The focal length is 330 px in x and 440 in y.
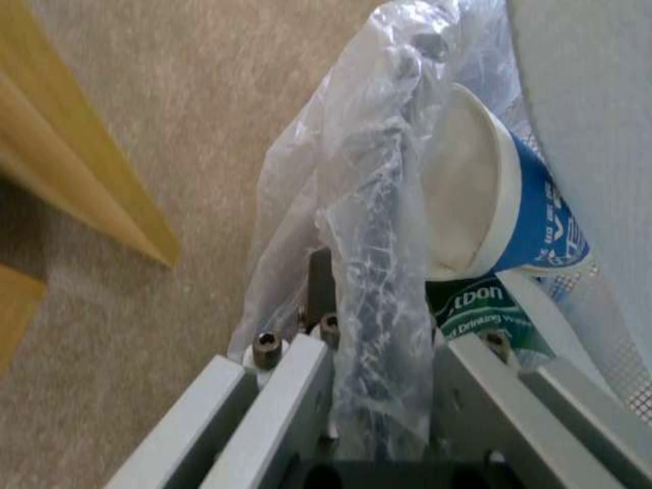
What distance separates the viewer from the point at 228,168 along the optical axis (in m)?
0.46

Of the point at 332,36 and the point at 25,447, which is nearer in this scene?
the point at 25,447

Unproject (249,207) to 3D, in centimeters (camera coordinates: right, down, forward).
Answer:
(-10.1, -3.9, 44.9)

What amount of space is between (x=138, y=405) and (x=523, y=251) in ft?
1.32

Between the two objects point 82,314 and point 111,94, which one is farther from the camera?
point 111,94

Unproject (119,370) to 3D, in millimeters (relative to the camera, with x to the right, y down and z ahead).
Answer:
(-234, 107, 378)

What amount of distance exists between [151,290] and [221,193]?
0.13m

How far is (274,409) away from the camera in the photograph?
7.2 centimetres

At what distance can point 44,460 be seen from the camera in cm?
34.6

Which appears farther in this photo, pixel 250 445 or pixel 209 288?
pixel 209 288

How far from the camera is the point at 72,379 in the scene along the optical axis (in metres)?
0.37

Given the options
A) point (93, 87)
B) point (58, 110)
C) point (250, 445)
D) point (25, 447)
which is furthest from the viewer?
point (93, 87)

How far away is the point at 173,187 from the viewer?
0.43 metres

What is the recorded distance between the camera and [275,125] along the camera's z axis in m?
0.48

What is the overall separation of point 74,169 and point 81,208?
135 millimetres

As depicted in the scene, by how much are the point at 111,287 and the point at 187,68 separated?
251 millimetres

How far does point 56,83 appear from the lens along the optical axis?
6.95 inches

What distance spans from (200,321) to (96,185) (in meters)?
0.20

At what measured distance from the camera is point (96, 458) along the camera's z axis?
0.35 meters

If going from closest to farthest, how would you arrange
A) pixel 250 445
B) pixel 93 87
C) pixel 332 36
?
pixel 250 445 → pixel 93 87 → pixel 332 36

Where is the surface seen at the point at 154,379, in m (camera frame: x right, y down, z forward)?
(-0.197, 0.117, 0.383)

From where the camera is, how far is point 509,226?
0.380 feet

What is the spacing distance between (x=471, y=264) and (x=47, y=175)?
0.32 metres
